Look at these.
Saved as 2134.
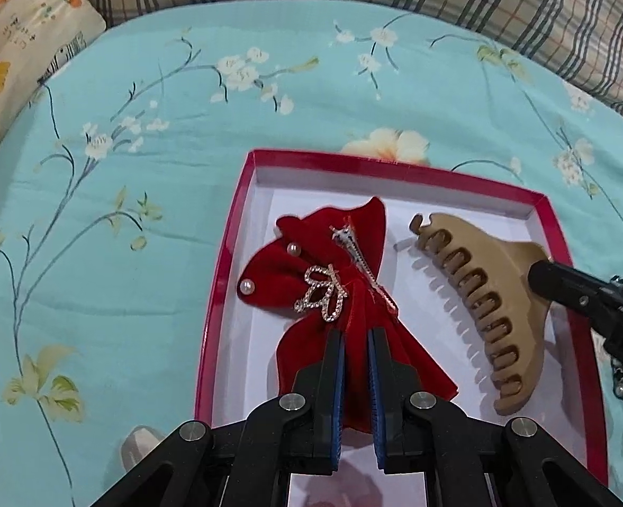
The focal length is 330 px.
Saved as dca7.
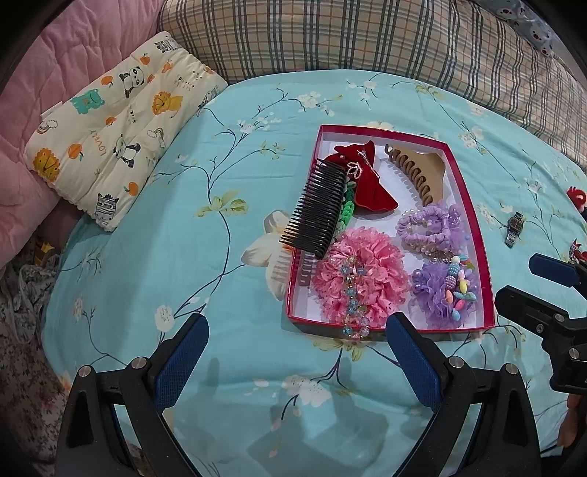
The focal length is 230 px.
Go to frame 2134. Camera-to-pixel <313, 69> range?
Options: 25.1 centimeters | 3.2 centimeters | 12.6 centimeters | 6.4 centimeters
25.1 centimeters
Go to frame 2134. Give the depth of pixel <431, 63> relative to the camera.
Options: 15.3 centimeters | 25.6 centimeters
25.6 centimeters
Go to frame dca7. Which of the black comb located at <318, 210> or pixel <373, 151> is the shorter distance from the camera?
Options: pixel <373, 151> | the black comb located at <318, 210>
the black comb located at <318, 210>
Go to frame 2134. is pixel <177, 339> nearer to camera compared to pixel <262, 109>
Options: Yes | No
Yes
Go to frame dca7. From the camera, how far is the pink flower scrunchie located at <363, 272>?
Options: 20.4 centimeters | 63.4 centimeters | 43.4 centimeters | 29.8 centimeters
20.4 centimeters
